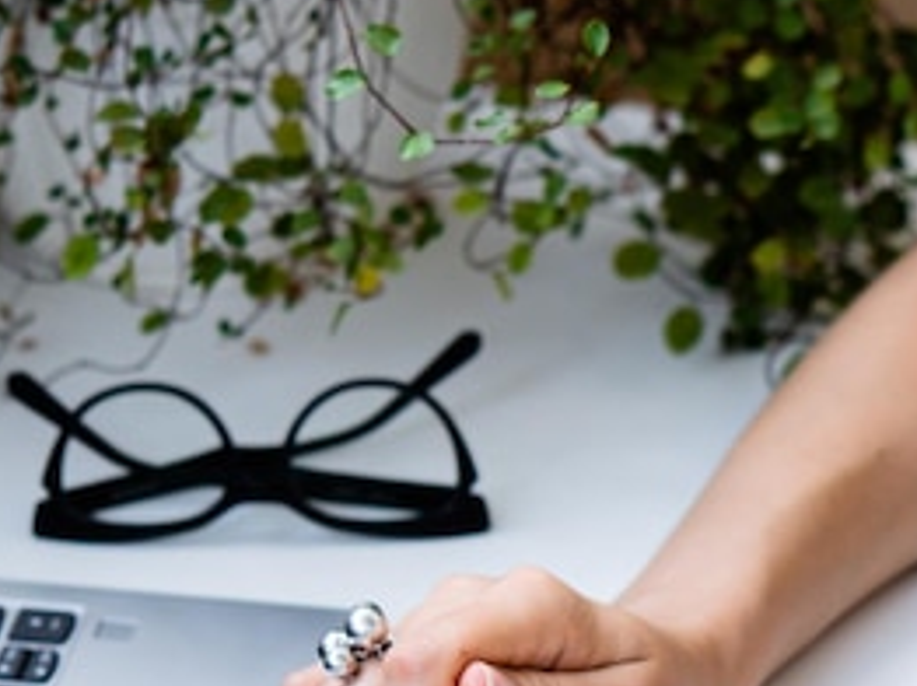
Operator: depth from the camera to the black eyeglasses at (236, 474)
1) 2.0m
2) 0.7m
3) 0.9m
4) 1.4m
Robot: 4
